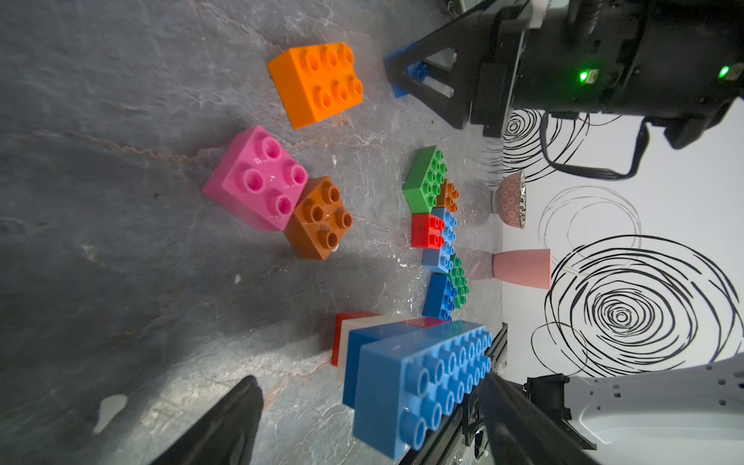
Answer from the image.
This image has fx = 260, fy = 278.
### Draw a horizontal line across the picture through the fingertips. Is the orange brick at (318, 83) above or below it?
above

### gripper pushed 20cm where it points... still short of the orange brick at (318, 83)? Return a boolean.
false

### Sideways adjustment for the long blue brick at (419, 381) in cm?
1.8cm right

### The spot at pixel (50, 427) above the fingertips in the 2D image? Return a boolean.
false

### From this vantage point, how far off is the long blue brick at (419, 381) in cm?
9.2cm

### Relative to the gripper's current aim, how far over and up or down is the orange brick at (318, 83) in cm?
2.7cm left, then 9.3cm up

